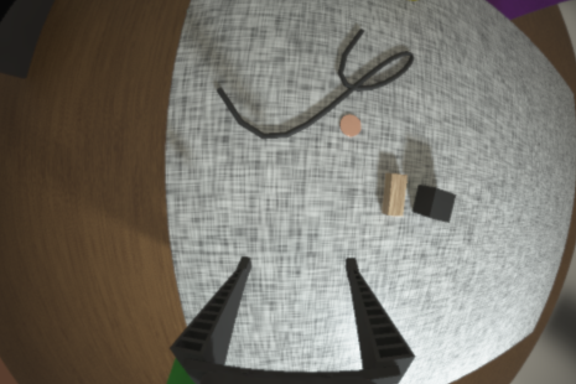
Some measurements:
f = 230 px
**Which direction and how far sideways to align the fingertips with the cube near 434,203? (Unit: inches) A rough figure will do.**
Right: 6 inches.

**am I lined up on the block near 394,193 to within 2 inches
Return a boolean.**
False

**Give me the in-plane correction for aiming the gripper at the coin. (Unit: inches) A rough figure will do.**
Right: 2 inches / up: 4 inches.

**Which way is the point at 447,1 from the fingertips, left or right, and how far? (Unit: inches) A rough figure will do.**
Right: 9 inches.

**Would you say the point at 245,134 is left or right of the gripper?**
Left.

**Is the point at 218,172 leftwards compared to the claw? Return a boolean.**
True

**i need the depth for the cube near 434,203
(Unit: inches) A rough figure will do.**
About 9 inches.

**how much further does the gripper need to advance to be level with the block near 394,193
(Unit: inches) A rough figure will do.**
About 3 inches.

